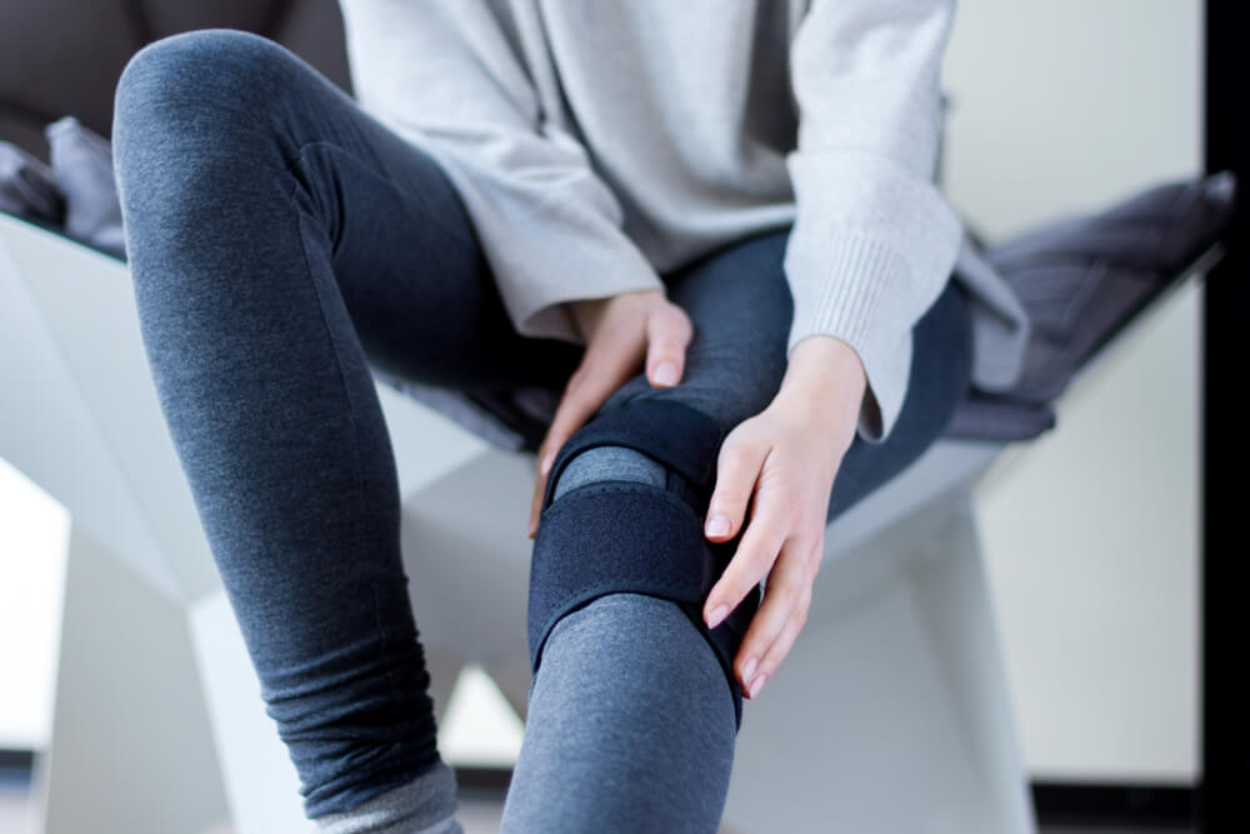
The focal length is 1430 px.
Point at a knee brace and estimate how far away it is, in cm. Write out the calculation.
Pixel: (638, 527)
Endpoints: (645, 399), (738, 724)
Apparent size = √((738 − 645)² + (724 − 399)²) = 338 px
Real size ≈ 16.5 cm
Distance from the camera = focal length × real size ÷ apparent size = 1430 × 16.5 ÷ 338 = 69.8 cm
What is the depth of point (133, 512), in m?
1.012
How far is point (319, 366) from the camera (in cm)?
74.1
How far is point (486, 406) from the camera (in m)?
1.003
